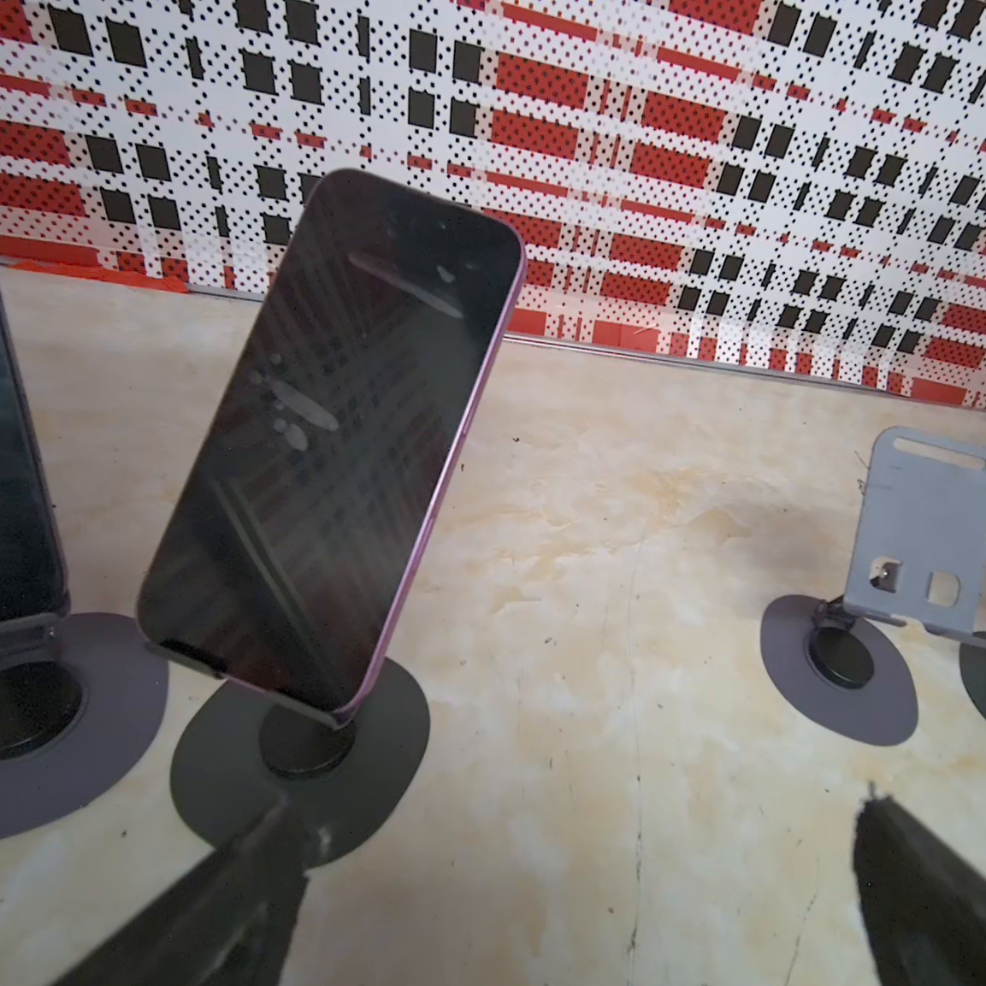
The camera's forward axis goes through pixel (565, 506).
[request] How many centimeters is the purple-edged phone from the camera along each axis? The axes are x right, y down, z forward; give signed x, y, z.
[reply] -8.5, 1.4, 16.7
